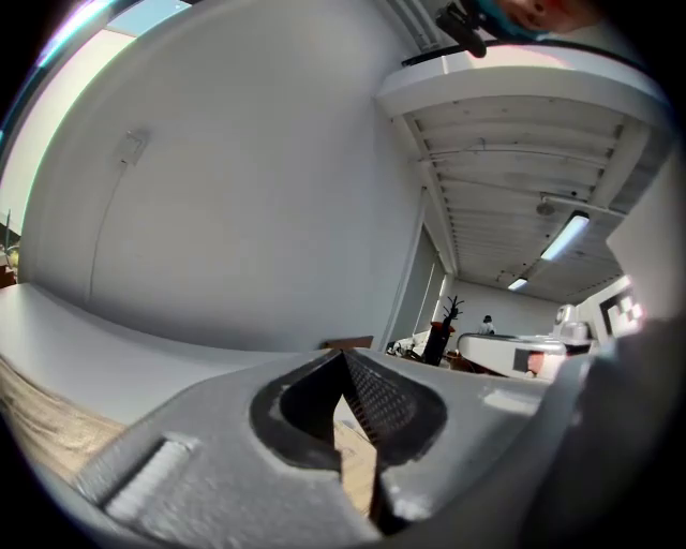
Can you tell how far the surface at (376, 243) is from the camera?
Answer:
Around 1.109 m
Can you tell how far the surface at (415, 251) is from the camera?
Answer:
Around 1.589 m
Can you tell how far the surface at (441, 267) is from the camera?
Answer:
Around 3.562 m
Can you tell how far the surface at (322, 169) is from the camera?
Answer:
Around 0.682 m
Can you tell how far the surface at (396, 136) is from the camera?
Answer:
Around 1.055 m
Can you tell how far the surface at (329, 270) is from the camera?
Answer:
Around 0.839 m
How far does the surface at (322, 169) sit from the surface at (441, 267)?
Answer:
Around 3.828 m
